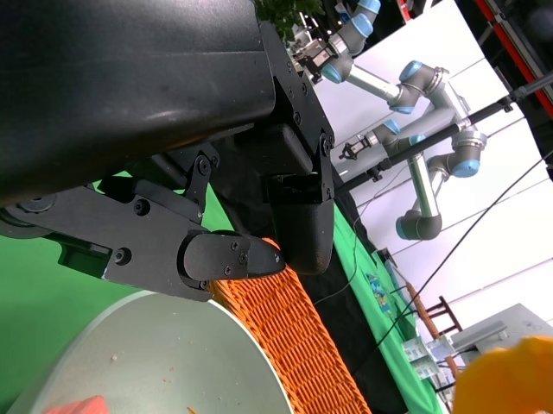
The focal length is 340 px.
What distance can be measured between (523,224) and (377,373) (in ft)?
4.835

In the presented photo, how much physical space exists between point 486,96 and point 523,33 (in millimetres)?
2628

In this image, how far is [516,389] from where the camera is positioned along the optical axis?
0.158 meters

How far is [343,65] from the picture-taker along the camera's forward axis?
1480 millimetres

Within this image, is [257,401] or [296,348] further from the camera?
[296,348]

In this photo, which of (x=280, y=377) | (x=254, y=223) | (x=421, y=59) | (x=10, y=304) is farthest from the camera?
(x=421, y=59)

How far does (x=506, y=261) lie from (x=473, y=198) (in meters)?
0.404

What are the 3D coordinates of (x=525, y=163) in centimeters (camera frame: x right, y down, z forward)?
(133.2, -24.1, 182.3)

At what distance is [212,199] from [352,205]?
0.934m

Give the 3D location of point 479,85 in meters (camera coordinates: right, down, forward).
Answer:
(1.081, -0.665, 1.823)

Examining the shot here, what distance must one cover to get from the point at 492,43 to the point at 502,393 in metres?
5.189

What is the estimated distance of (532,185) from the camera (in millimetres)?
1818

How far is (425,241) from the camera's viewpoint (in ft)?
6.594

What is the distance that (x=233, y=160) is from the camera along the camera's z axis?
997 millimetres

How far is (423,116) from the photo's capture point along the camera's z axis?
1660 mm

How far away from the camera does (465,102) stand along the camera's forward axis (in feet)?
5.390

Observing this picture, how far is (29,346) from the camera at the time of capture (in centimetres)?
21.2

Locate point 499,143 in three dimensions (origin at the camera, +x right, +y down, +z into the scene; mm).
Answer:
(1194, -351, 1831)

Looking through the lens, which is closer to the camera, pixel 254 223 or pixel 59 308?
pixel 59 308

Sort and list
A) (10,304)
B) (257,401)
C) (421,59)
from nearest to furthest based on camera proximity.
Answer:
(10,304)
(257,401)
(421,59)

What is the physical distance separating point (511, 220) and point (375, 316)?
141.3 centimetres

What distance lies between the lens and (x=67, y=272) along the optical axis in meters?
0.262

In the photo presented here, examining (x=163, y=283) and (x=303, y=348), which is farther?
(x=303, y=348)
